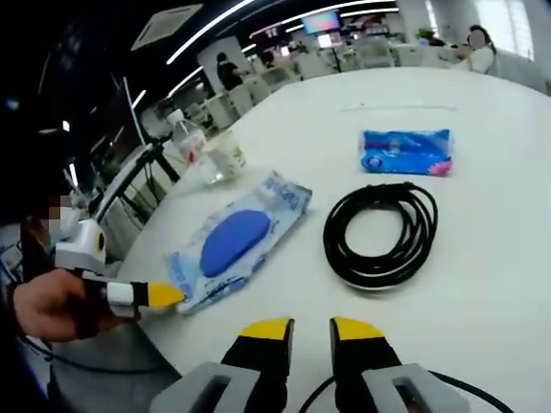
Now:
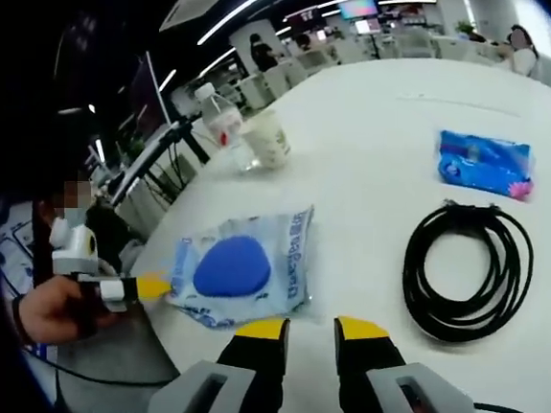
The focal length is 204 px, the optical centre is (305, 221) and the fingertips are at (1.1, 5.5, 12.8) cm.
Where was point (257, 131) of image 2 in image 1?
[218, 149]
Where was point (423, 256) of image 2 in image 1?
[343, 229]
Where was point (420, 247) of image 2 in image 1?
[338, 222]
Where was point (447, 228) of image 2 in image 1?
[365, 205]
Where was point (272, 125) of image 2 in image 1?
[231, 143]
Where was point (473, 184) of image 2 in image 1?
[394, 170]
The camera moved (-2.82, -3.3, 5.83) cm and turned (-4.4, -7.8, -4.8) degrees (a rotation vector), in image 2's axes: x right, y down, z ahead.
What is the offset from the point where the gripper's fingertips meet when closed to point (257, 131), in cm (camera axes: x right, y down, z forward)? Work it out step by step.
Same point in image 1: (218, 149)
Lens distortion: too large to triangulate
Estimated depth ≈ 25.7 cm
Right of the camera ≈ -6.7 cm
Down from the camera ≈ -12.5 cm
From the fingertips = (right, down, depth) − fingertips = (-6.7, -12.5, 25.7) − (1.1, 5.5, 12.8) = (-7.8, -18.0, 12.9) cm
Between the fingers? no
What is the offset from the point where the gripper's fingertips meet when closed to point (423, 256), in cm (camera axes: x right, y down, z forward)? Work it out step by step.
Same point in image 1: (343, 229)
Lens distortion: too large to triangulate
Estimated depth ≈ 14.0 cm
Right of the camera ≈ 9.3 cm
Down from the camera ≈ 2.7 cm
From the fingertips = (right, down, depth) − fingertips = (9.3, 2.7, 14.0) − (1.1, 5.5, 12.8) = (8.2, -2.8, 1.2) cm
Between the fingers? no
